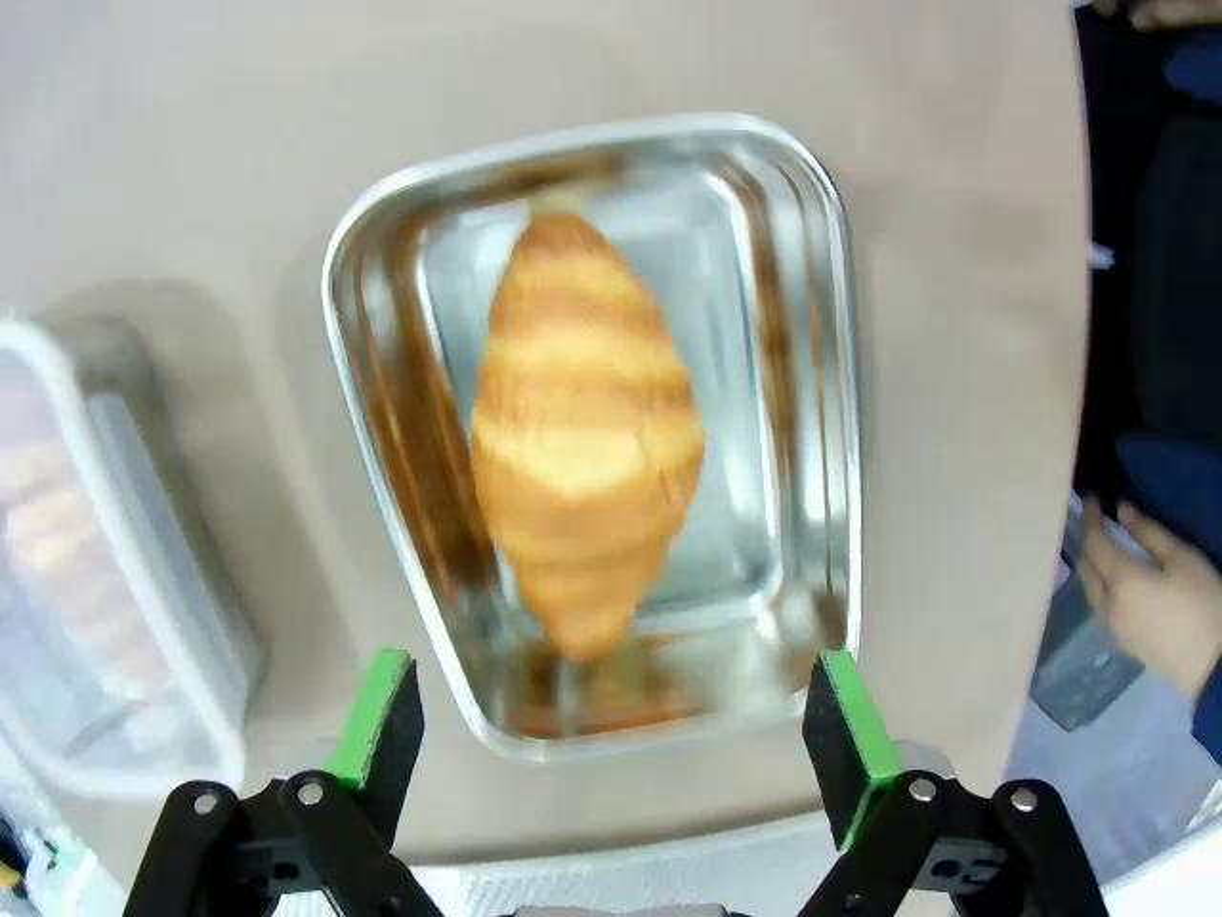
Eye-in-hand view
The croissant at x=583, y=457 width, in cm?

about 6.6 cm

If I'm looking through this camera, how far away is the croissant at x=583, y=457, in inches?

about 7.1 in

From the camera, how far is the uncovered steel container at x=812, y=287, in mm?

about 178 mm

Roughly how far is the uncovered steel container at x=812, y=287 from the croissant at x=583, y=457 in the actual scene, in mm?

about 77 mm

